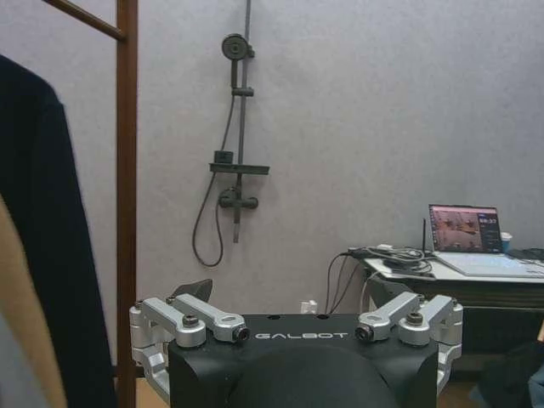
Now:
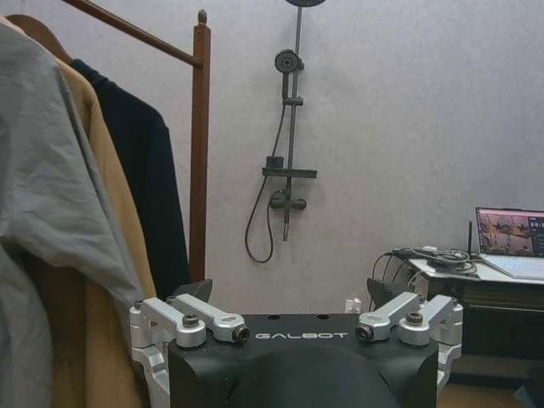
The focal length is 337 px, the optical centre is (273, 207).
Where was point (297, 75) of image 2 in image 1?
[247, 63]
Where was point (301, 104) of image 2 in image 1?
[251, 94]
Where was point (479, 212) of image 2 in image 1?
[432, 209]
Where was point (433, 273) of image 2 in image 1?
[389, 273]
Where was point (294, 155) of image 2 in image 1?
[244, 150]
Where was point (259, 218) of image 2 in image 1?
[207, 218]
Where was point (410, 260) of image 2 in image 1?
[366, 260]
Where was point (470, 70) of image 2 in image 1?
[422, 66]
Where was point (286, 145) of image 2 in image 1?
[235, 139]
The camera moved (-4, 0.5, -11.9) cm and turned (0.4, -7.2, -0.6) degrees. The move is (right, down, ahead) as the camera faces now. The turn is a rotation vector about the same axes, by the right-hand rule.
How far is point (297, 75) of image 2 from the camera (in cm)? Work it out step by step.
Match in image 1: (247, 63)
Lens distortion: small
Corrected for the turn = (247, 63) rotated by (-0.4, 7.2, 0.6) degrees = (291, 66)
Parallax in y = 66 − 75 = -9 px, too small to triangulate
Estimated depth ≈ 173.7 cm
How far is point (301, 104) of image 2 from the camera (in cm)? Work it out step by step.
Match in image 1: (251, 94)
Lens distortion: small
Corrected for the turn = (251, 94) rotated by (-0.4, 7.2, 0.6) degrees = (295, 97)
Parallax in y = 97 − 104 = -7 px, too small to triangulate
Estimated depth ≈ 171.3 cm
